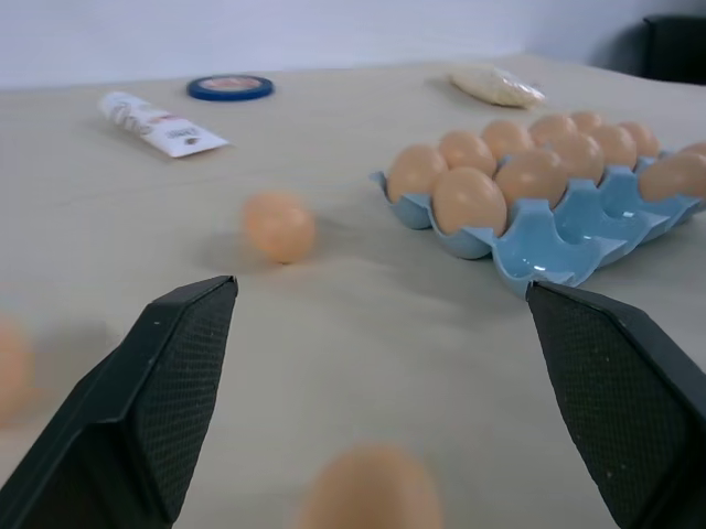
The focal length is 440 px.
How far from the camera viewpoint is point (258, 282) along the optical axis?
0.749ft

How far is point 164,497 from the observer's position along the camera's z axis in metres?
0.065

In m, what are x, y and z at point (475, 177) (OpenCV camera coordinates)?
(0.068, -0.048, 0.238)

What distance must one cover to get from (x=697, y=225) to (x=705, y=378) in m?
0.313

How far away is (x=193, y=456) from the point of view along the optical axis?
0.076 metres

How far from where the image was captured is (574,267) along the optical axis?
219 mm

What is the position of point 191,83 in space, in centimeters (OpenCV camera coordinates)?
(-23.2, -26.4, 62.5)

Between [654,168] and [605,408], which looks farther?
[654,168]

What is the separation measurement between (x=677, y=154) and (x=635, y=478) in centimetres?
30.1

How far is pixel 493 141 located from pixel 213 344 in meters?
0.281

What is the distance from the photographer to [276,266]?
24.3 centimetres

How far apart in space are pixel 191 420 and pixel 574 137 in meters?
0.312

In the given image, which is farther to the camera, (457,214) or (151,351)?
(457,214)

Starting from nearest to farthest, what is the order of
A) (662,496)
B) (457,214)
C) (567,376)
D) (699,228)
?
(662,496)
(567,376)
(457,214)
(699,228)

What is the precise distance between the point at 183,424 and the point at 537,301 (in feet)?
0.259

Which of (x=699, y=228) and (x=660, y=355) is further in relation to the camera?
(x=699, y=228)

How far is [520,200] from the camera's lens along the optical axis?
0.808ft

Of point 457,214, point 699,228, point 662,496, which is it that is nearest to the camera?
point 662,496

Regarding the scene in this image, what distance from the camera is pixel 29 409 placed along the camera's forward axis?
0.154 metres

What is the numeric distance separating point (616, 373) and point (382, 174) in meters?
0.228

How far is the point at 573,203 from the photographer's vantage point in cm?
25.8

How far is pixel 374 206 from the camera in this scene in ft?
1.025

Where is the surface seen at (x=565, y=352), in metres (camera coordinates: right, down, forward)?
(0.043, 0.017, 0.087)
